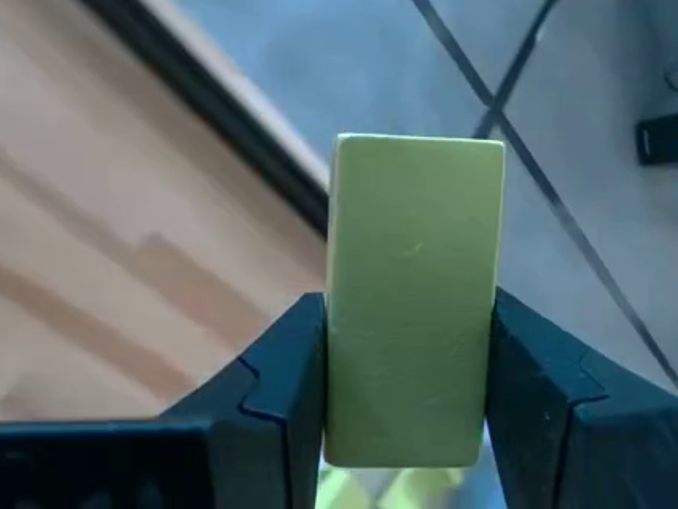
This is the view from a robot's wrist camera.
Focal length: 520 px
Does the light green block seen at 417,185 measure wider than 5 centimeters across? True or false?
false

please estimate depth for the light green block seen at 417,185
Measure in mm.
roughly 89 millimeters

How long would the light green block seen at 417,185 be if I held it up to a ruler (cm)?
roughly 5.8 centimeters

